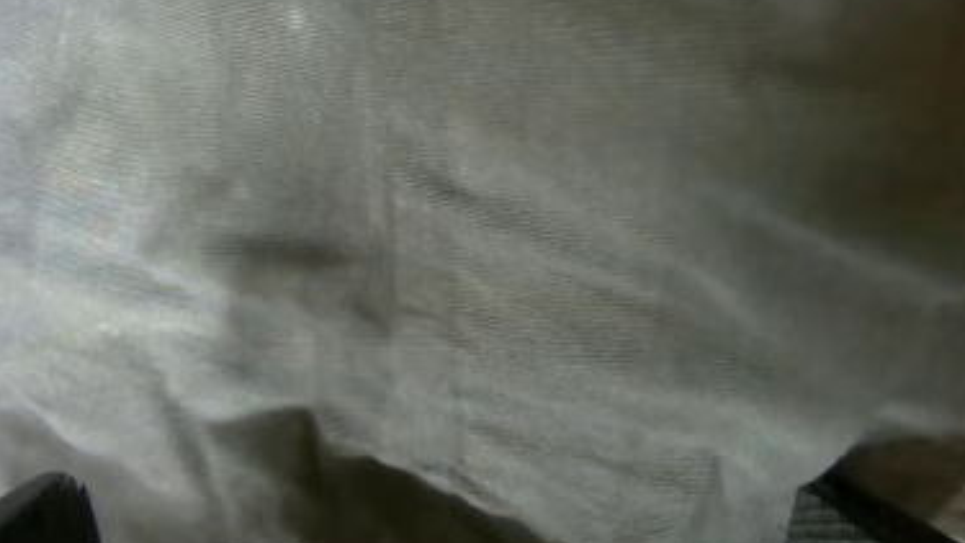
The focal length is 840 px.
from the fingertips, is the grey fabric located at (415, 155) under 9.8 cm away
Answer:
yes
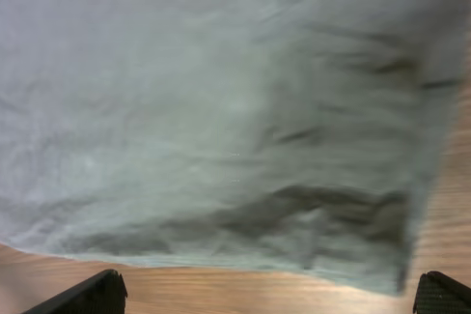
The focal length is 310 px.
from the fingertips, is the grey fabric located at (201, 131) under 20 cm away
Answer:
yes
